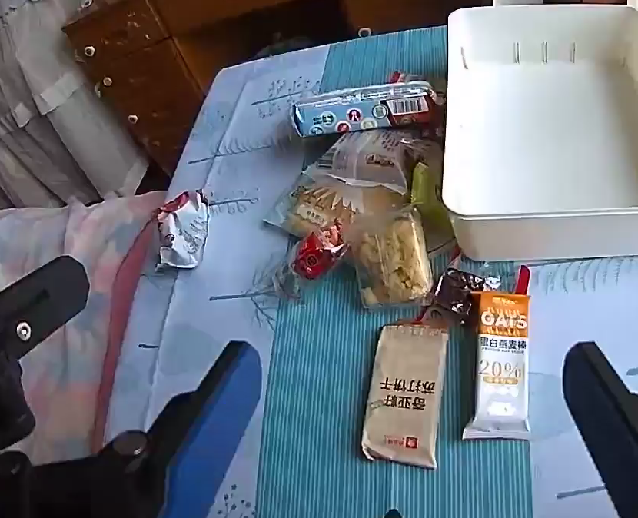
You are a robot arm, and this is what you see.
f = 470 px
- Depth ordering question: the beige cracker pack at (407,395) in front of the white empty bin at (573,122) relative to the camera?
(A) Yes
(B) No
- (A) Yes
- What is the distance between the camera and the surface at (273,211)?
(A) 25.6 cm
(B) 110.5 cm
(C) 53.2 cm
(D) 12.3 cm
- (C) 53.2 cm
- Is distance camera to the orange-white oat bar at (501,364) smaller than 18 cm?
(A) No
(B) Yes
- (A) No
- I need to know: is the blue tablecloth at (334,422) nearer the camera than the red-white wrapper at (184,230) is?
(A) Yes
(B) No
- (A) Yes
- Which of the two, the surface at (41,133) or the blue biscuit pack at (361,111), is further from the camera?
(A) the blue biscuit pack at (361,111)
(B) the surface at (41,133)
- (B) the surface at (41,133)
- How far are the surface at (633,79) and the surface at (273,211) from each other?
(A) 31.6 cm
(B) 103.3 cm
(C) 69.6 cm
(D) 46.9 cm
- (D) 46.9 cm
